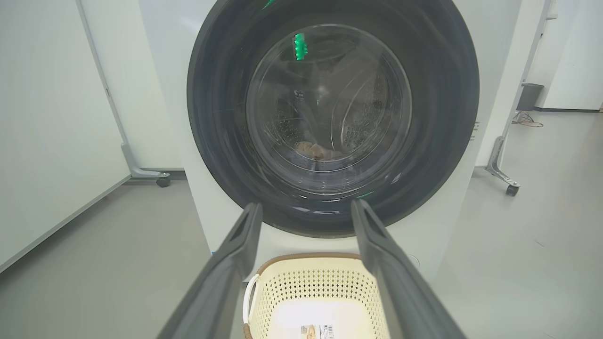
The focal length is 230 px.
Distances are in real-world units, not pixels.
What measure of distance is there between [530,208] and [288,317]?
110.2 cm

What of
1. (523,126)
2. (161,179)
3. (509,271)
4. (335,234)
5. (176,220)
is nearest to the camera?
(335,234)

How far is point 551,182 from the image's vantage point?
1142 mm

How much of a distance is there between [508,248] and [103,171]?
1609 millimetres

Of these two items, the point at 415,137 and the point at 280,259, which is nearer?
the point at 415,137

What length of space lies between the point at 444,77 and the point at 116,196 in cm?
138.1

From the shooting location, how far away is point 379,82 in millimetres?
401

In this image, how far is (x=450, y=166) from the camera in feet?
1.333

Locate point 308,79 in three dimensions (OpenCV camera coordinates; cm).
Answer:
(1.1, -18.7, 42.1)

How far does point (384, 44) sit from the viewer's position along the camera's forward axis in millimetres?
351

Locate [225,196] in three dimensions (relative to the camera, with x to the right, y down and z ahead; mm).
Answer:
(-169, 34, 509)

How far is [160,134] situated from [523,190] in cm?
177.3

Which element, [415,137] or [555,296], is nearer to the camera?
[415,137]

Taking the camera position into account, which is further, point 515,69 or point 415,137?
point 515,69

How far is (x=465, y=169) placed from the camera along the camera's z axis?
451 mm

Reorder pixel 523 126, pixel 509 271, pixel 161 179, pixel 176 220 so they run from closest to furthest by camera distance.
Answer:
pixel 509 271
pixel 176 220
pixel 161 179
pixel 523 126

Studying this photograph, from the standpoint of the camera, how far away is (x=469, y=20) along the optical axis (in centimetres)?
32.5

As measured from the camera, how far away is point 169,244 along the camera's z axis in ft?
2.647

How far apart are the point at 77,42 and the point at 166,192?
2.282ft

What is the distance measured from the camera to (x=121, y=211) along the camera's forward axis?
0.986 meters

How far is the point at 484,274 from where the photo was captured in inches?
26.33

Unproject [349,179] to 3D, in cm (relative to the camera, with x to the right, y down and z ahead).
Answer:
(10.1, -0.3, 49.5)

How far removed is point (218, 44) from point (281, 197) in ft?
0.953
